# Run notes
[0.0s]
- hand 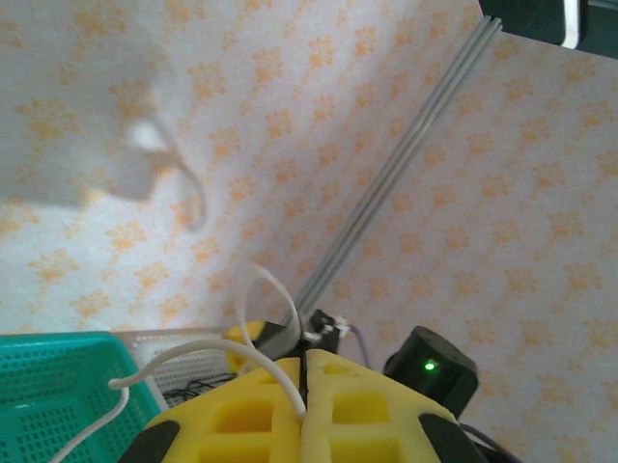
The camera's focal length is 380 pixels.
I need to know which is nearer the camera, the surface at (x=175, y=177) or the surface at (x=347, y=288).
The surface at (x=175, y=177).
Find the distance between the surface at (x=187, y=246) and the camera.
62.2cm.
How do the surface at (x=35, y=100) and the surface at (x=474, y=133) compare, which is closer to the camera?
The surface at (x=35, y=100).
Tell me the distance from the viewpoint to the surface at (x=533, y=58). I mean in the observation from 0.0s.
72.8cm.
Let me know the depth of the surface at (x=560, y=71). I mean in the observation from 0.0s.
69.6cm.
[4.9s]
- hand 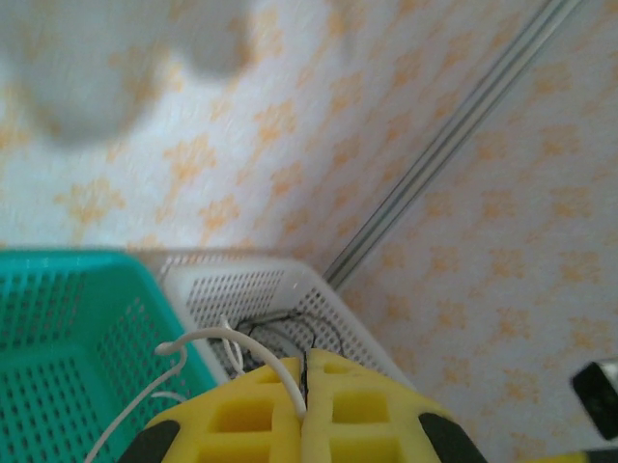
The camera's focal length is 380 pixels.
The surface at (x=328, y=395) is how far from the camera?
7.0cm.
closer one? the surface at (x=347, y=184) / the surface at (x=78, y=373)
The surface at (x=78, y=373).
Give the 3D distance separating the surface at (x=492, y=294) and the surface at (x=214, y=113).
50.3cm.
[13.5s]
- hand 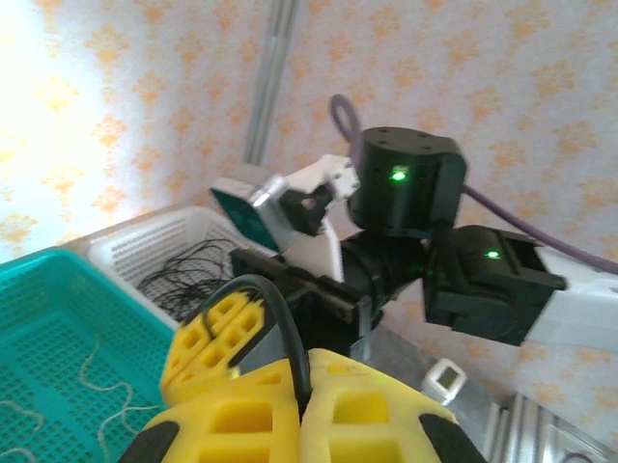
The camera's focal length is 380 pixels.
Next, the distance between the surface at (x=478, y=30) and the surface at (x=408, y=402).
66.9cm.
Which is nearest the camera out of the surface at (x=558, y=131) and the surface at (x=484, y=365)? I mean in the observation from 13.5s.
The surface at (x=558, y=131).
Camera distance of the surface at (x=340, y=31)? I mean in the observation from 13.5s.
69.6cm.
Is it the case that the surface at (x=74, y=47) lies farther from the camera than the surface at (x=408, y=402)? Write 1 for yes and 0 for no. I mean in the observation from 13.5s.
1
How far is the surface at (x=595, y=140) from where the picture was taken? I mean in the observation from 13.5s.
55.3cm.
